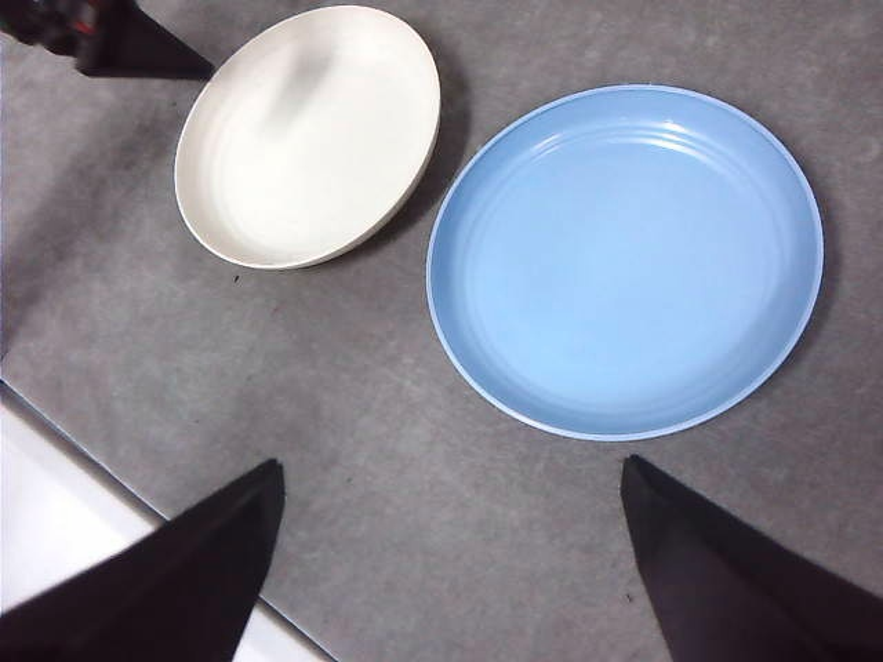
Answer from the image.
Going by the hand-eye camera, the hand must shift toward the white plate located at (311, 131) up.
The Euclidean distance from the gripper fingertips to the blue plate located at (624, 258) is 0.25 m.
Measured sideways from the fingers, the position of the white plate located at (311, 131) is 0.10 m left.
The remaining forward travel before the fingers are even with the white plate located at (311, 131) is 0.36 m.
